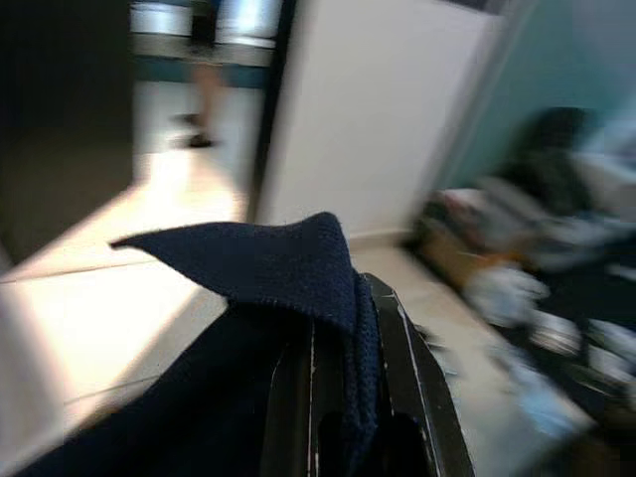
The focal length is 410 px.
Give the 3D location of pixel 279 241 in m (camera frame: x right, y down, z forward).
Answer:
(-0.010, 0.001, 0.101)

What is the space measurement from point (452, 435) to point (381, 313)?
0.025 m

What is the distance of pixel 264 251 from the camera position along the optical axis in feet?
0.323

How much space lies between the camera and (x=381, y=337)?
0.075 meters

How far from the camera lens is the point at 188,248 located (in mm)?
104

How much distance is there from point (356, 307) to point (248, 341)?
0.029 meters

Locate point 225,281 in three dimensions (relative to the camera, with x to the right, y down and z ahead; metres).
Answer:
(-0.022, 0.010, 0.091)

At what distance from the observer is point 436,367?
0.071 metres

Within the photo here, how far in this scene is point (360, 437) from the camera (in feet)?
0.212

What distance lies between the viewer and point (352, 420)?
6.5cm

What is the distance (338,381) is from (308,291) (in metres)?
0.018

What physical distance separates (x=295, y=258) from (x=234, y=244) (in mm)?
20

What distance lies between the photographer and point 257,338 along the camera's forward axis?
92mm

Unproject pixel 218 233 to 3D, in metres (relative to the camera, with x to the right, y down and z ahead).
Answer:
(-0.027, -0.001, 0.108)

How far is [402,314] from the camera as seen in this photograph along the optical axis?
80 mm

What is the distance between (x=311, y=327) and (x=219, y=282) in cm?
2.7

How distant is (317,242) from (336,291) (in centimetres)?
1.9

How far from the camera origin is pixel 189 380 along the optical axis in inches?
3.85
